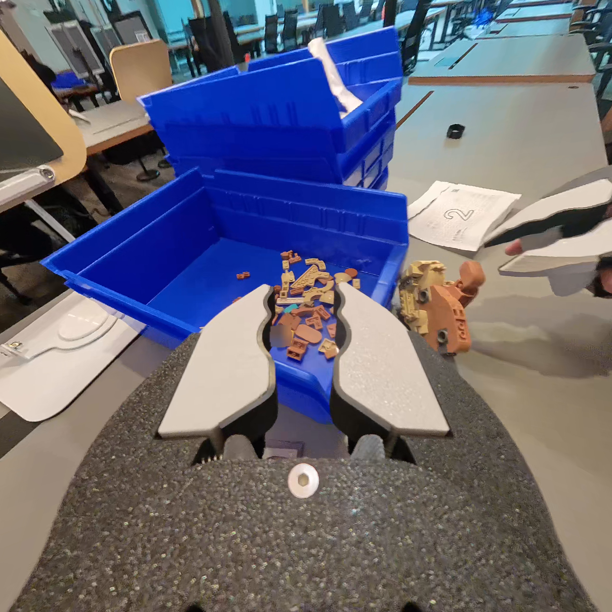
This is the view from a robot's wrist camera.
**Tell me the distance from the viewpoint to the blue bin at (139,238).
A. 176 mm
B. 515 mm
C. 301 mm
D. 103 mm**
C

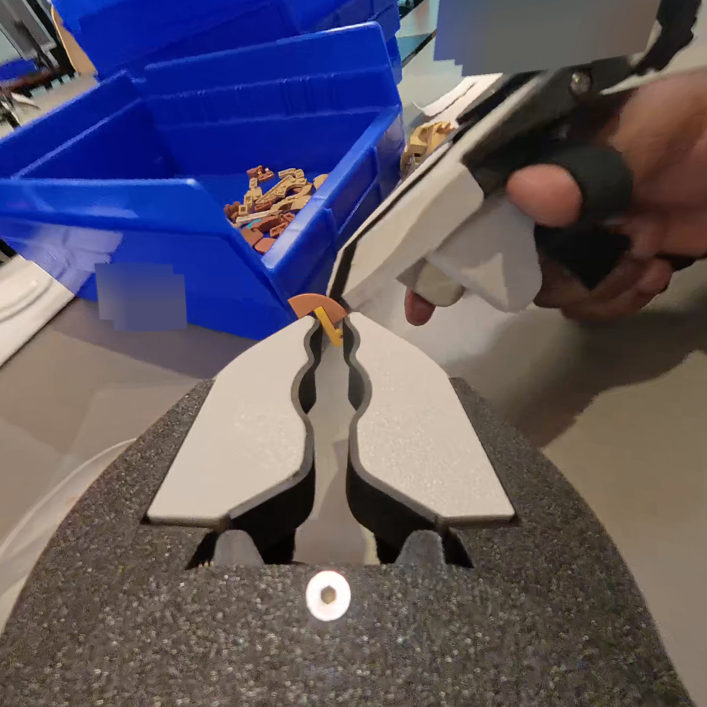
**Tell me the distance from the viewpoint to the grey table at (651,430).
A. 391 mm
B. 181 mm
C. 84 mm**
B

